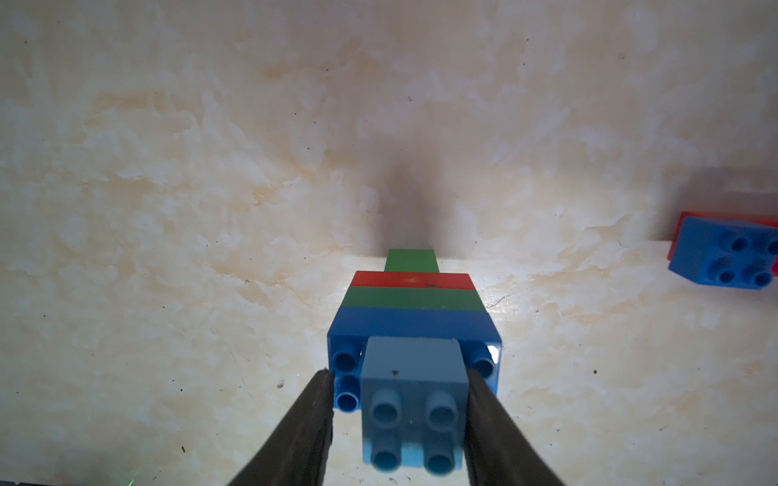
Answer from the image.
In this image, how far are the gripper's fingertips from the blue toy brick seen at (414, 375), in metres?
0.019 metres
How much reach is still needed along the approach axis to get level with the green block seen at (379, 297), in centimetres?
3.8 centimetres
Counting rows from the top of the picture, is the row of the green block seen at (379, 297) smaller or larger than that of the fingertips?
smaller
